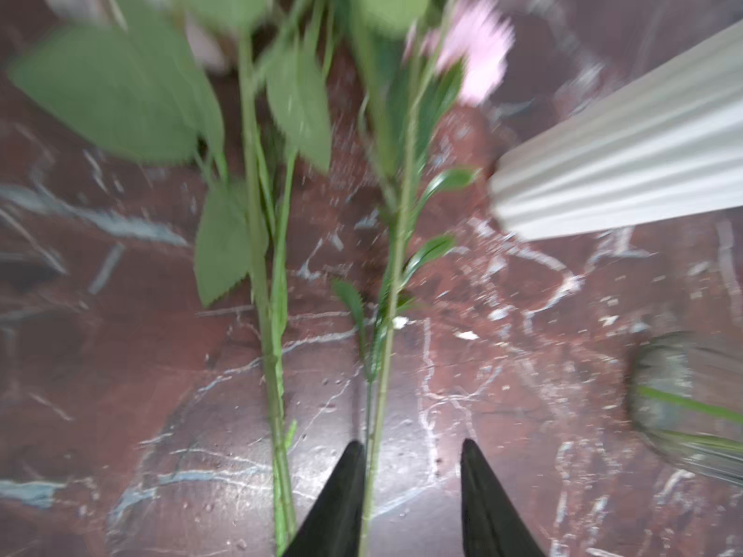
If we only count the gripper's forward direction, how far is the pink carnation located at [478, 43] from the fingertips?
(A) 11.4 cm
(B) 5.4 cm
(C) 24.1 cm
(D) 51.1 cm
A
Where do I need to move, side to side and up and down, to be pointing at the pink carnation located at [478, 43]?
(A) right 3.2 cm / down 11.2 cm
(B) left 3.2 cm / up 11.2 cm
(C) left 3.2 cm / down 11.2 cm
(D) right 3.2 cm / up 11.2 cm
D
